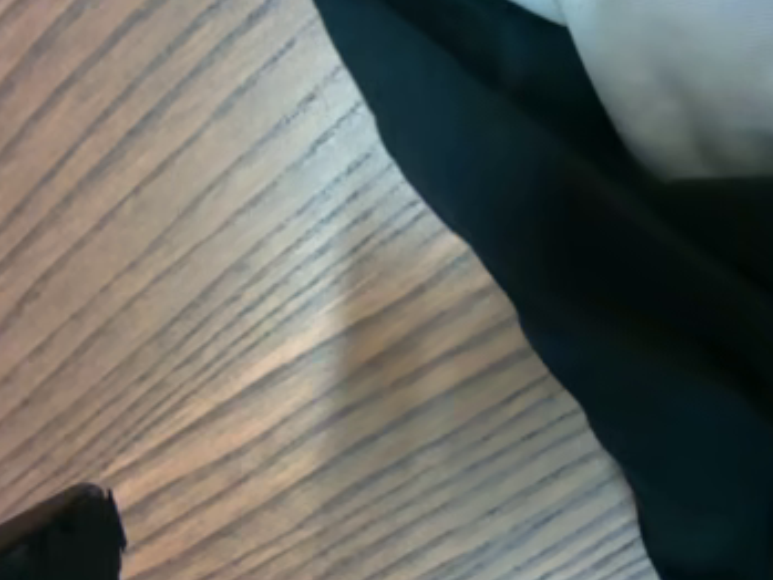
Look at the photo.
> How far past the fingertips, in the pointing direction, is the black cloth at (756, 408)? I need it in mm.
approximately 27 mm
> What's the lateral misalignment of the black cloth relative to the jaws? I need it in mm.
right: 51 mm
